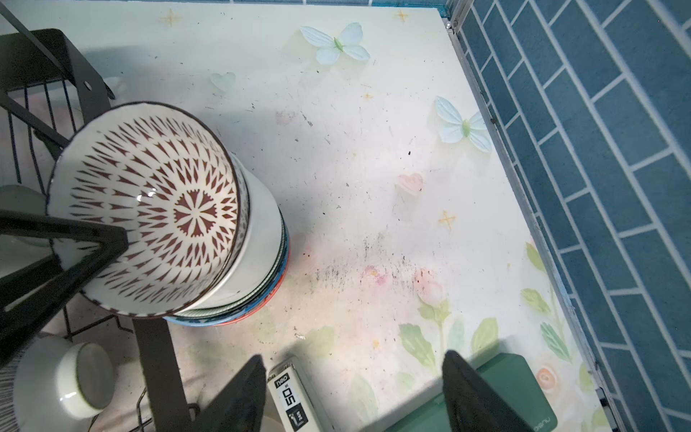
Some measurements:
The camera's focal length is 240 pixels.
<question>Estimate how far the brown-striped bowl at 63,377 lies from the spot at 507,155 in the physical scene. Answer in mm. Number only.</question>
<answer>574</answer>
<question>How much further from the camera does the spot at 372,265 appear to be than the brown-striped bowl at 63,377, in mm? Number only.</question>
<answer>135</answer>
<question>Relative to the stapler at 292,396, how far back does the spot at 483,89 sit, in mm? Number only.</question>
<answer>270</answer>
<question>Give the depth of the spot at 583,289 relative to the camera. Answer in mm. Number only.</question>
<answer>350</answer>
